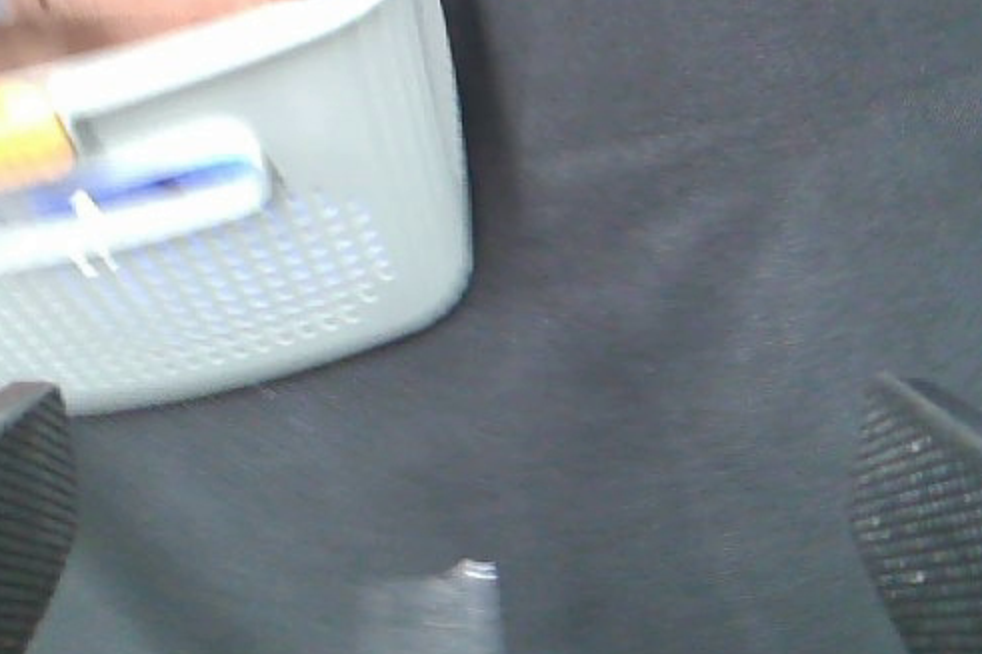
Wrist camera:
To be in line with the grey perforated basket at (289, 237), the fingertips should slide 6cm to the left.
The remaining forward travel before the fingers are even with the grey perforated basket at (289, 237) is 24cm.
